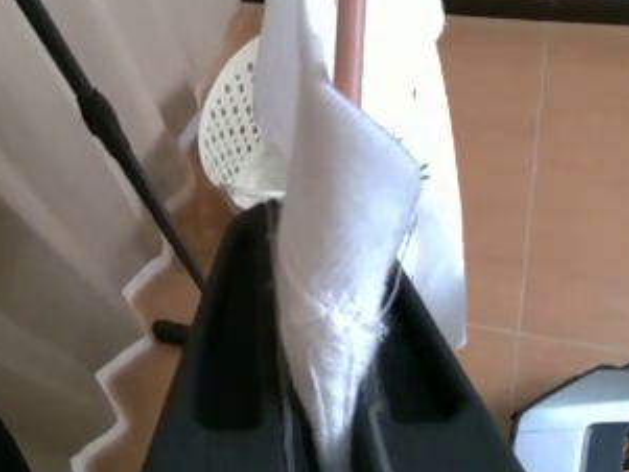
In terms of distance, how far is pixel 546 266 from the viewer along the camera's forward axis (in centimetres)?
138.5

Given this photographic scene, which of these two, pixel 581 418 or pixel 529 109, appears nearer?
pixel 581 418

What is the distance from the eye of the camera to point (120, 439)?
1.31 metres

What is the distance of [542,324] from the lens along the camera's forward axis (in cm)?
133.1

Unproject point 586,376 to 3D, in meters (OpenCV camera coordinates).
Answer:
(0.405, 0.213, 1.059)

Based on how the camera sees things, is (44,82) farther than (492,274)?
No

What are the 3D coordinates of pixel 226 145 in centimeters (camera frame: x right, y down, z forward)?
(-18.7, -18.9, 140.8)

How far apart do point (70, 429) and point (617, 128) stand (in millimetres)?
1265

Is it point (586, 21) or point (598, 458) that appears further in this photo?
point (586, 21)

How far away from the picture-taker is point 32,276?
3.302 feet

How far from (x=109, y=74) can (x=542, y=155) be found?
36.22 inches

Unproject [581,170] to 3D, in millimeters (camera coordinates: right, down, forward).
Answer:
(549, -136, 1471)

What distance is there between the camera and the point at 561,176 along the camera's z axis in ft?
4.82

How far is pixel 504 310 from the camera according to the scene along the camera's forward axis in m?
1.36

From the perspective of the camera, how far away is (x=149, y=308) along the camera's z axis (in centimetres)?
144.2

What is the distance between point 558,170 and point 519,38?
1.250 feet

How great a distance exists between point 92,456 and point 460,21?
1.32m

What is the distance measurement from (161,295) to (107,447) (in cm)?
33.7

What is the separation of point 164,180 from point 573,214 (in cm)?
83.9

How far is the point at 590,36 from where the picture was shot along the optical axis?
1630mm

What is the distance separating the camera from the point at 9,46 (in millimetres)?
851
